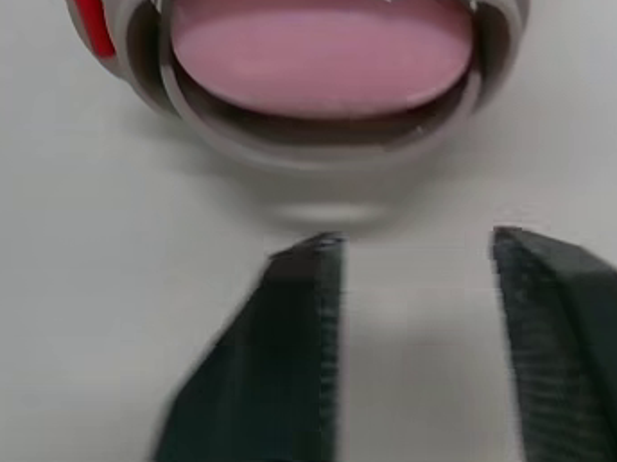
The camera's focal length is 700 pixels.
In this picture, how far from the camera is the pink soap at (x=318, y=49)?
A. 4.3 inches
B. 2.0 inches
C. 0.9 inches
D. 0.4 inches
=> A. 4.3 inches
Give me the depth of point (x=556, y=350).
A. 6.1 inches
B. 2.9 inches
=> B. 2.9 inches
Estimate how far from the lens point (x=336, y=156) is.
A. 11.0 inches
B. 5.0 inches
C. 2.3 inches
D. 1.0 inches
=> B. 5.0 inches
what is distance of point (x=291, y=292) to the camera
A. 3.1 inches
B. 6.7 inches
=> A. 3.1 inches
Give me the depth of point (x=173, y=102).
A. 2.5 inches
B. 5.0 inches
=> B. 5.0 inches
